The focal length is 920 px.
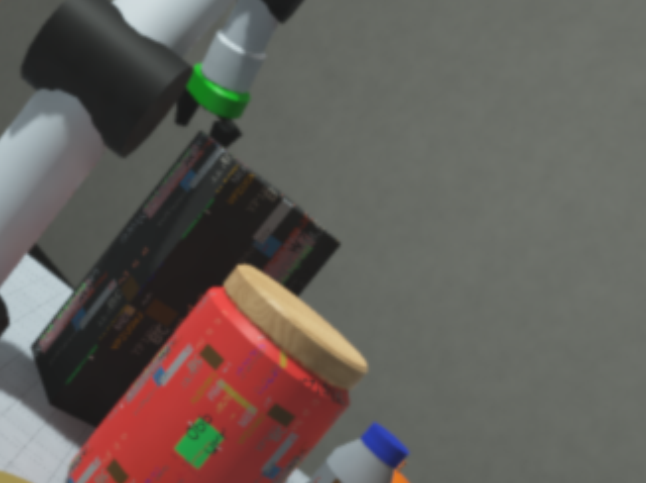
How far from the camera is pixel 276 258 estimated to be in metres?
0.541

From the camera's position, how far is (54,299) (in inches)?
27.17

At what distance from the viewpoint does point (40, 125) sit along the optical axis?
44.4 centimetres

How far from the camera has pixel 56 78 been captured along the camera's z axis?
44.0cm

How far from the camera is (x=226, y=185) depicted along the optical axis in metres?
0.507

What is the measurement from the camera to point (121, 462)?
0.420 meters

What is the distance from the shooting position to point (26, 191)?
1.465 feet

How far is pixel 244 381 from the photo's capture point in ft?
1.349
